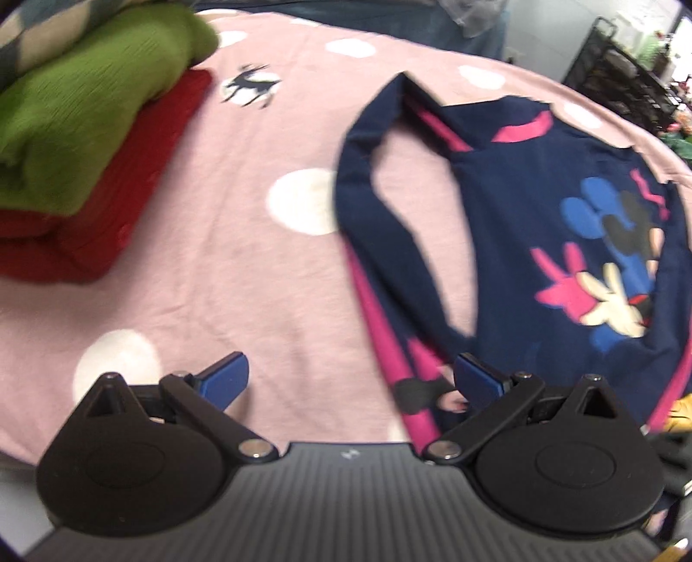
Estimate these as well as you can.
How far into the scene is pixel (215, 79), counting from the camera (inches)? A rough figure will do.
Measured from the camera, pixel (215, 79) is 12 in away.
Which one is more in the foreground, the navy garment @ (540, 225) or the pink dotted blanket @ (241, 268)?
Depth-wise, of the navy garment @ (540, 225) and the pink dotted blanket @ (241, 268), the nearer is the pink dotted blanket.
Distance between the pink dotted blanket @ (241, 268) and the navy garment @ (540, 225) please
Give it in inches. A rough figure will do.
Between the pink dotted blanket @ (241, 268) and the navy garment @ (540, 225), the distance is 10 in.
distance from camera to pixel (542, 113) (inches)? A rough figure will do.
Relative to the camera, pixel (542, 113) sits at a depth of 13 in.
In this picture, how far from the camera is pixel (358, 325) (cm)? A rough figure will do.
The distance between the lens and pixel (358, 325) is 19 cm.
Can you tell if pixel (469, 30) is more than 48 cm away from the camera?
yes
